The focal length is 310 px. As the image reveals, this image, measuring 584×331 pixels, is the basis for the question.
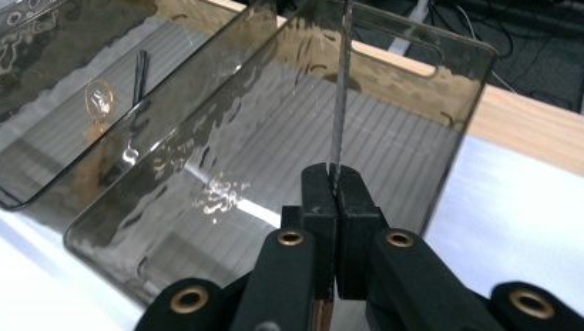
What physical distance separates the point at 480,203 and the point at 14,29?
397 mm

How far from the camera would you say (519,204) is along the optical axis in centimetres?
23.6

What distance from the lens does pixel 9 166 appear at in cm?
27.2

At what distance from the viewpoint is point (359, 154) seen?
265 millimetres

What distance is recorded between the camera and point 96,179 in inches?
7.78

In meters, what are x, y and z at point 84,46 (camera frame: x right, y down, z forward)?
(-0.204, -0.117, 0.305)

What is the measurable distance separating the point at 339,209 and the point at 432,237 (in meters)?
0.174

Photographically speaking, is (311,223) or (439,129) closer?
(311,223)

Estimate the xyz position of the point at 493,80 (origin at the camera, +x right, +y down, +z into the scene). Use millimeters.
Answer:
(804, -338, 1215)

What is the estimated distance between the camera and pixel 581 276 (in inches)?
8.16

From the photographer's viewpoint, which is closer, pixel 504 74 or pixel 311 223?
pixel 311 223

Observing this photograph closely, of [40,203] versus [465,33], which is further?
[465,33]

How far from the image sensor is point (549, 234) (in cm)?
22.3

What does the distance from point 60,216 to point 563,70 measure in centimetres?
167.0

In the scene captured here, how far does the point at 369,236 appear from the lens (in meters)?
0.077

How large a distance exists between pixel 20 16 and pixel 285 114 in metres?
0.246

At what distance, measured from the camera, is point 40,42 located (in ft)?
0.892
